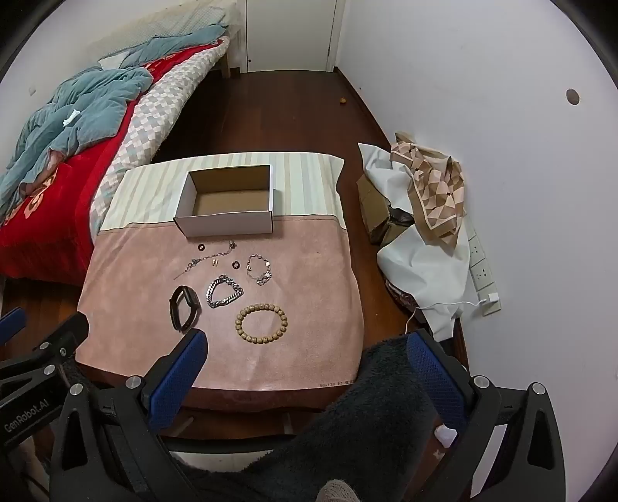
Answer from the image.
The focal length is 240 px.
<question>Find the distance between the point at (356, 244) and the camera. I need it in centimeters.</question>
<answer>99.5</answer>
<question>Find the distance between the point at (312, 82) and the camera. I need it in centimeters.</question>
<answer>170.9</answer>
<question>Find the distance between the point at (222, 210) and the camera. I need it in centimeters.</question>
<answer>47.0</answer>
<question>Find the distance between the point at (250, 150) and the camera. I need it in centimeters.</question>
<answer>120.8</answer>
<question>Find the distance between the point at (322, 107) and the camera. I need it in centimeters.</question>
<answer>148.6</answer>
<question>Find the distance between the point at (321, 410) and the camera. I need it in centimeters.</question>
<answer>33.7</answer>
